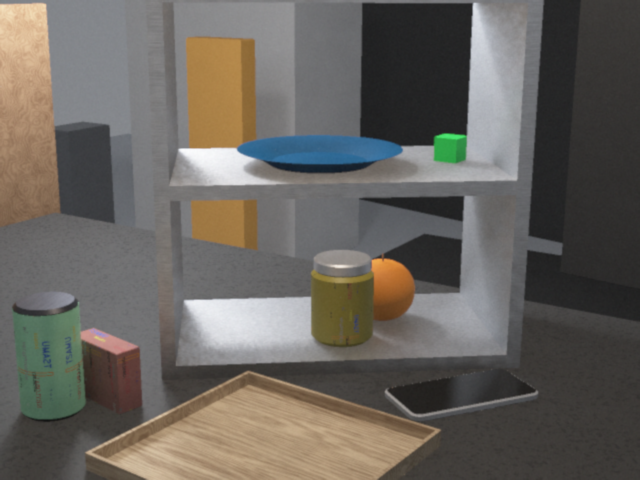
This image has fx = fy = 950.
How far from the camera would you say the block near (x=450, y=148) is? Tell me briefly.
About 1157 mm.
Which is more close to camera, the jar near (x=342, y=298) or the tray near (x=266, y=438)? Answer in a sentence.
The tray is nearer.
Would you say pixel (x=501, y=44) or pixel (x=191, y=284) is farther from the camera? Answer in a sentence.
Pixel (x=191, y=284) is deeper.
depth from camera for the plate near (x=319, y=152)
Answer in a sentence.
Its depth is about 1204 mm.
